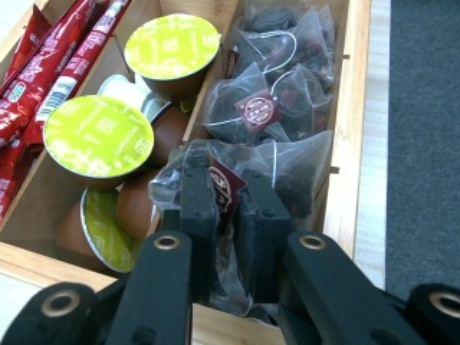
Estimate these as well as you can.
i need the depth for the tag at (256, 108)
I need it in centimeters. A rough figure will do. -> 17 centimeters
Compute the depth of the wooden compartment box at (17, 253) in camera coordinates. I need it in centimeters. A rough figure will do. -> 14 centimeters
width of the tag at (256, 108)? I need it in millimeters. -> 19 millimeters
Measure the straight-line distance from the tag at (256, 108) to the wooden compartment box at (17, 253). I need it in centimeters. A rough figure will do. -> 14 centimeters
